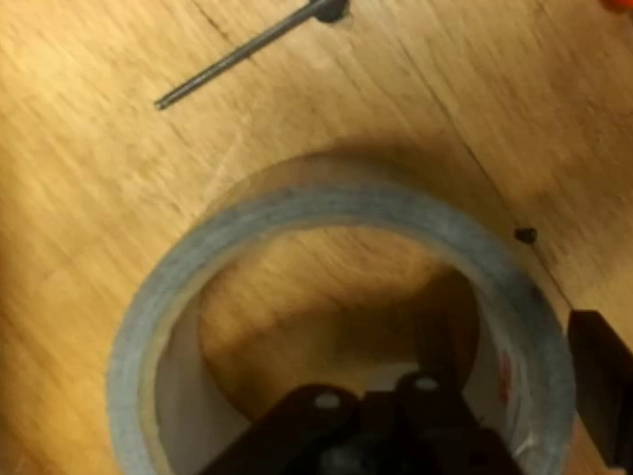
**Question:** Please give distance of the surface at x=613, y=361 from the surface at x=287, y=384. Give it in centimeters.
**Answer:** 9.0

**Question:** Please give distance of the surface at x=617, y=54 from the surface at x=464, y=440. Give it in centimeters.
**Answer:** 11.5

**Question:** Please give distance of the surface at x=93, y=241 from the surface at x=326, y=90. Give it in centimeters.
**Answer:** 7.2

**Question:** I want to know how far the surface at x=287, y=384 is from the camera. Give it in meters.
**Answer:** 0.188

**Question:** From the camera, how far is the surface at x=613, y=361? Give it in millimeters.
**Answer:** 133

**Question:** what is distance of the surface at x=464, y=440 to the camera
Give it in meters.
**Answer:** 0.098

